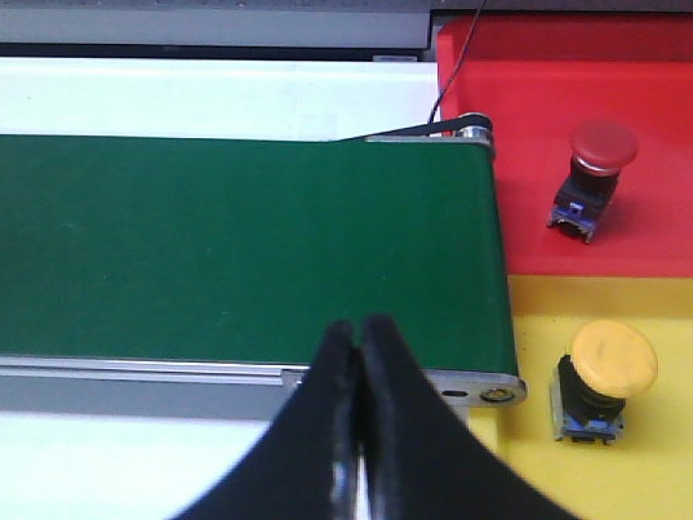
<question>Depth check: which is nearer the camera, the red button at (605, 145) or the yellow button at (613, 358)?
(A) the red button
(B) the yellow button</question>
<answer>(B) the yellow button</answer>
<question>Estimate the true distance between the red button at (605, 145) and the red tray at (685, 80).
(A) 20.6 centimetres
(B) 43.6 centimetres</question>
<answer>(A) 20.6 centimetres</answer>
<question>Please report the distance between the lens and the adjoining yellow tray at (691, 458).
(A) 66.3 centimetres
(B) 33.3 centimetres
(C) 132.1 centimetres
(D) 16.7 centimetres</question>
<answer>(B) 33.3 centimetres</answer>
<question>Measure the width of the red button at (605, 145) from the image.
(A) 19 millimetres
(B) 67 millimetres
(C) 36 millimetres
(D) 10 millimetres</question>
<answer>(C) 36 millimetres</answer>
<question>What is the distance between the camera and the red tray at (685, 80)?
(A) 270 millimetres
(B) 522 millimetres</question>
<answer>(B) 522 millimetres</answer>
